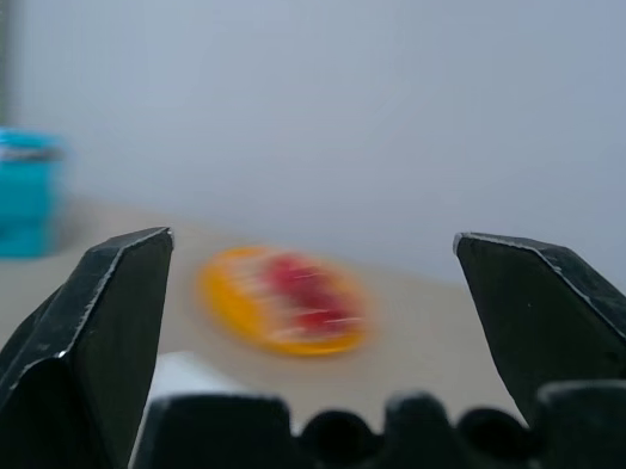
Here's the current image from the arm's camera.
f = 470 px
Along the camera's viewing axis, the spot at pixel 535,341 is 7.7 cm out.
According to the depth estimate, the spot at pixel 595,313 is 6.5 cm from the camera.
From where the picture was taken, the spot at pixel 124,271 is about 7.1 cm away.
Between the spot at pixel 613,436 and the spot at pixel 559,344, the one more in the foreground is the spot at pixel 613,436.
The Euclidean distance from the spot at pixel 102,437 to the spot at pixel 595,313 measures 6.8 cm.
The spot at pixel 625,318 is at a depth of 6.4 cm.
